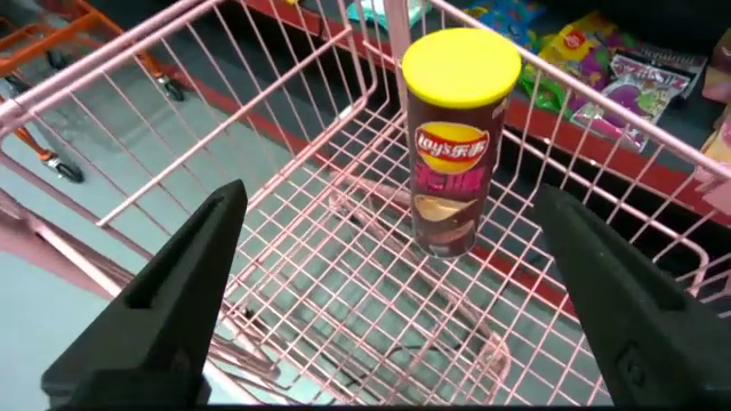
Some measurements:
[request] Need depth of point (706, 386) from the camera.
[reply] Around 63 mm.
[request] How far would I have to move to get from point (636, 312) to point (131, 364) in a straight line?
[reply] Around 100 mm.
[request] Does the gap between the lens and point (636, 312) exceed 37 mm? Answer yes or no.
[reply] Yes.
[request] Is point (101, 331) more remote from the camera than point (452, 129)? Answer yes or no.
[reply] No.
[request] Judging by depth only, is point (677, 54) nearer to the viewer than point (576, 226)? Answer yes or no.
[reply] No.
[request] Find the depth of point (131, 364).
[reply] Around 69 mm.
